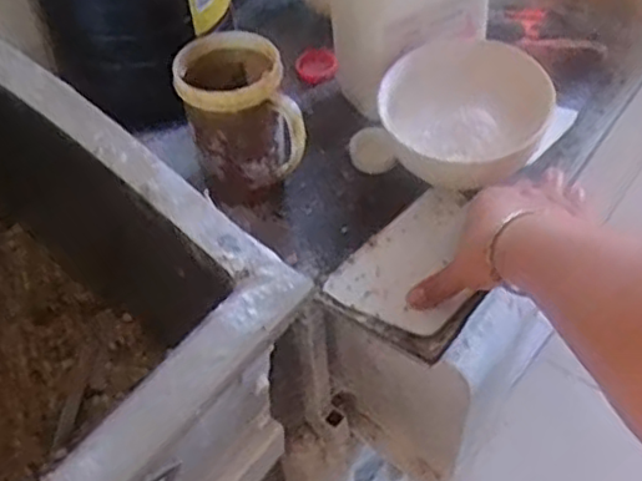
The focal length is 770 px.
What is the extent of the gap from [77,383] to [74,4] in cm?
32.4

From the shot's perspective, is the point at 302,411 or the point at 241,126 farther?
the point at 302,411

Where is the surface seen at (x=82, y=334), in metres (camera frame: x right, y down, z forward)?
(-0.193, 0.076, 0.624)

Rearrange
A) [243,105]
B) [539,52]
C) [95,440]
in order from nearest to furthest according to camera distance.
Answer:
[95,440] → [243,105] → [539,52]

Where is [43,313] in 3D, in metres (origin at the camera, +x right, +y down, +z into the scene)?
(-0.231, 0.061, 0.639)

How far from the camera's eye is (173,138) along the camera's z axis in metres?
0.748

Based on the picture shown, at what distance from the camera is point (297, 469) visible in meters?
0.806

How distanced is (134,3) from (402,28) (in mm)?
238

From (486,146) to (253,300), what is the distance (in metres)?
0.308

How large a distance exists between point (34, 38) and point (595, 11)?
1985mm

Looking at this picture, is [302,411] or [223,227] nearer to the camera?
[223,227]

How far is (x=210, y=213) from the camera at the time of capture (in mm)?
443

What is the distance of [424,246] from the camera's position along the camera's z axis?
63.6 centimetres

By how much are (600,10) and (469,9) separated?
1.832m

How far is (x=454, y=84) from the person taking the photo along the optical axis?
2.222 ft

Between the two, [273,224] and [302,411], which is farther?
[302,411]

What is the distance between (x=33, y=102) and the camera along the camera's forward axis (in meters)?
0.453

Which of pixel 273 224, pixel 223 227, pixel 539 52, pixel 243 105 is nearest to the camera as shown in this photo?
pixel 223 227

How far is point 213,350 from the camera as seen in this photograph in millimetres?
399

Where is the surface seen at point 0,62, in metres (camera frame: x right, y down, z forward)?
(-0.193, -0.107, 0.469)

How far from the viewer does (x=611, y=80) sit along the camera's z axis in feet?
2.530

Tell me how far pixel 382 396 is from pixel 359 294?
14.9cm

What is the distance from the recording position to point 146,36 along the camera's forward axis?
707mm
